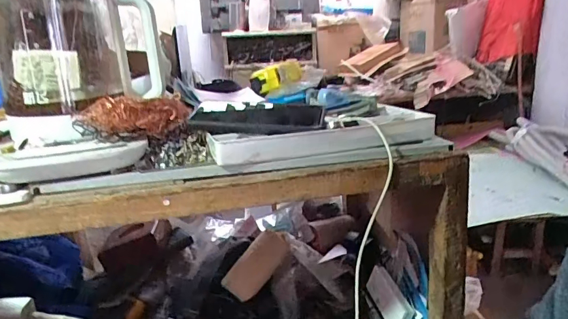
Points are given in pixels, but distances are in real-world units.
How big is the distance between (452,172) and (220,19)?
1784 mm

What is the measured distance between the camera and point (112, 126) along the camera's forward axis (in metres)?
0.472

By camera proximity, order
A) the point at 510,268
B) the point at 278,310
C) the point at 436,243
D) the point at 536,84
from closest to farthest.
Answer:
1. the point at 436,243
2. the point at 278,310
3. the point at 510,268
4. the point at 536,84

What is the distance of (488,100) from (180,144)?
2171 millimetres

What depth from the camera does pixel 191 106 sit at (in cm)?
56.7

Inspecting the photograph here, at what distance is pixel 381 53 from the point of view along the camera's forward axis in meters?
2.696

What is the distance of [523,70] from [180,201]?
2458 millimetres

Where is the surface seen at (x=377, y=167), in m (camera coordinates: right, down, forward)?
(0.104, 0.008, 0.484)

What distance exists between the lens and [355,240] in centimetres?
85.9

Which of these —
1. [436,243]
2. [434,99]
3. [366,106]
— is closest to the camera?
[436,243]

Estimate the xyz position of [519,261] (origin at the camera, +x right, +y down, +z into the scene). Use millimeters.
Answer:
(869, 375, 1605)

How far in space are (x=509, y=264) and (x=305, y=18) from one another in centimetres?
165.3

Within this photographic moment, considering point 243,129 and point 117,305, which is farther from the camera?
point 117,305

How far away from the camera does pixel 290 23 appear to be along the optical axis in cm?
235.7

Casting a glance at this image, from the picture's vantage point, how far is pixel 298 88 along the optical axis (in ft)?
2.033

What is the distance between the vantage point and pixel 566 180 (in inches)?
66.78

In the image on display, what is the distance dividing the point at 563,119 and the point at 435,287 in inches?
78.48

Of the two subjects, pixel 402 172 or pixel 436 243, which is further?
pixel 436 243

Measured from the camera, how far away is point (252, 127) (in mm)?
493

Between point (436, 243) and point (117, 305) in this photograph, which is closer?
point (436, 243)

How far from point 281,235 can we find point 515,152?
1.658 m

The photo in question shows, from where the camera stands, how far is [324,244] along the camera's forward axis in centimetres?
84.3

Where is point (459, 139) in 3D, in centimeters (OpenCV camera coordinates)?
(87.0, -9.9, 216.4)
